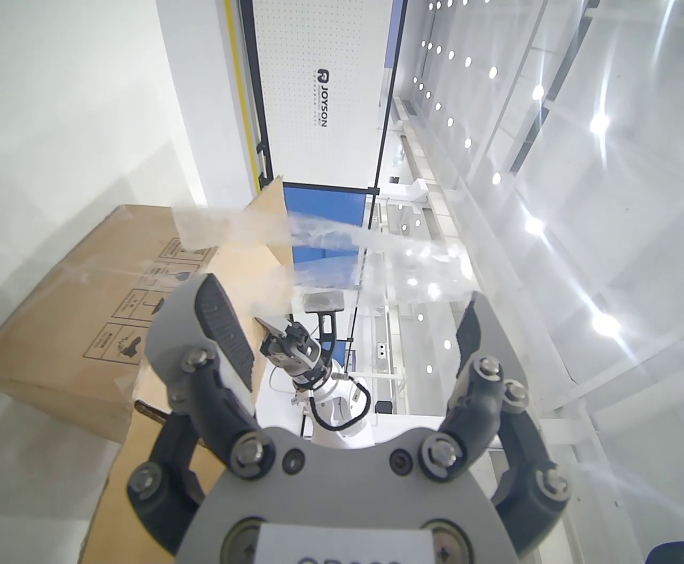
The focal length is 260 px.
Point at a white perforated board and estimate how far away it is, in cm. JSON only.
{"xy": [302, 38], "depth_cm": 172.5}
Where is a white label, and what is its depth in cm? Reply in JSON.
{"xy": [281, 543], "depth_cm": 4.6}
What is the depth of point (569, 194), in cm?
365.0
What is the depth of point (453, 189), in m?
5.90
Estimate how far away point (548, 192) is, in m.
3.98
